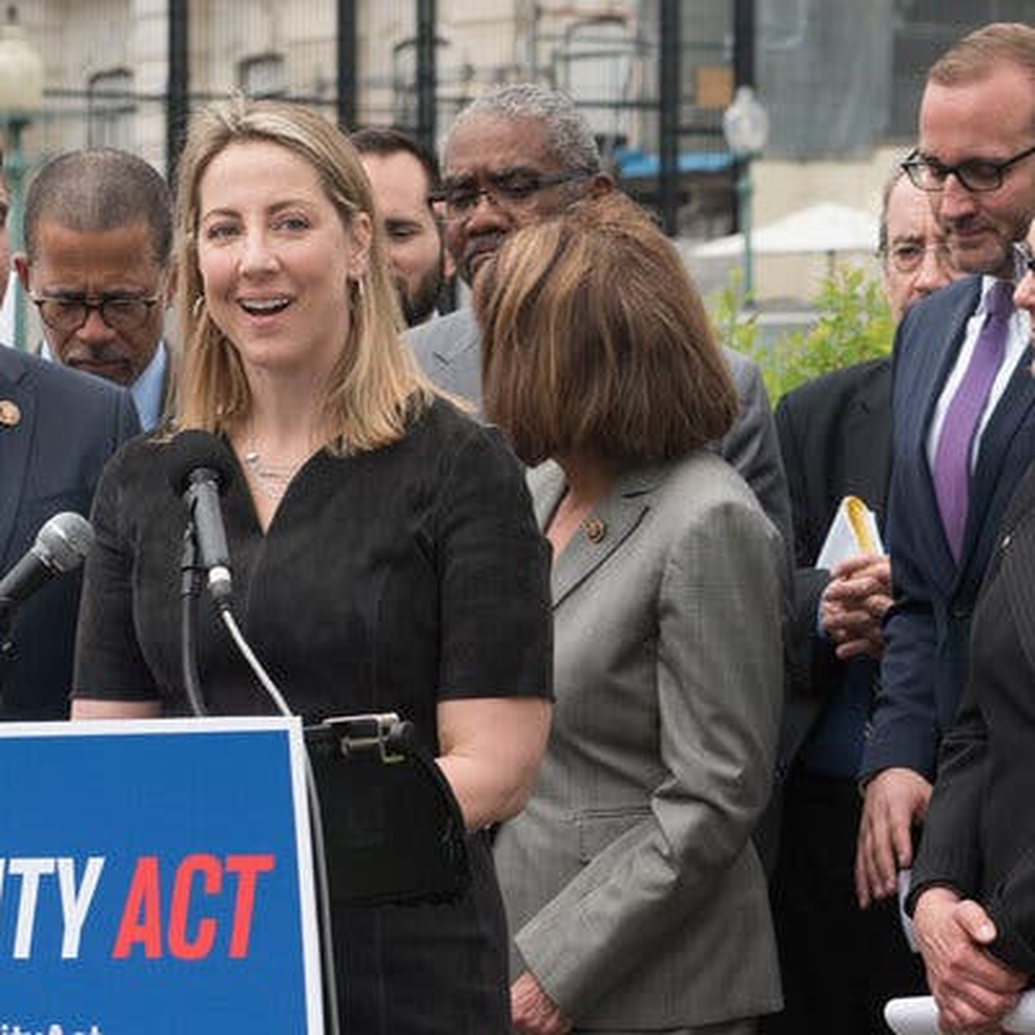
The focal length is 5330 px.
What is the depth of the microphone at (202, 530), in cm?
739.0
